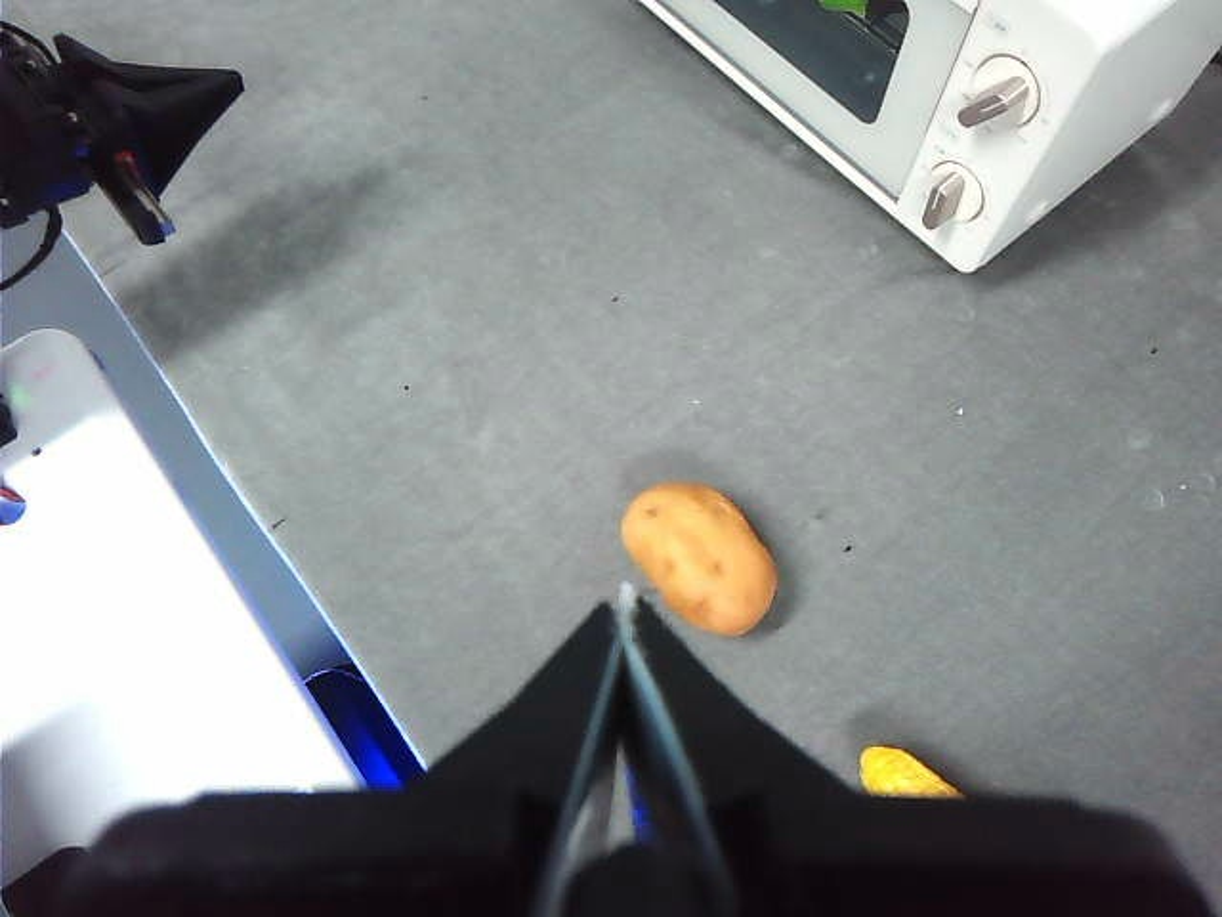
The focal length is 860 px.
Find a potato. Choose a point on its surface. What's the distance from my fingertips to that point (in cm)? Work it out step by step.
Where the fingertips would meet: pixel (633, 662), depth ≈ 12.3 cm
Potato: pixel (694, 543), depth ≈ 43.9 cm
Forward = object depth - fingertip depth = 43.9 - 12.3 = 31.6 cm
Right of the fingertips ≈ 3.4 cm
Down from the fingertips ≈ 1.5 cm
Total distance = √(forward² + right² + down²) = √(31.6² + 3.4² + 1.5²) = 31.8 cm
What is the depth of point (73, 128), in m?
0.426
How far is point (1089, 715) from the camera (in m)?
0.457
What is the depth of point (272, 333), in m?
0.544
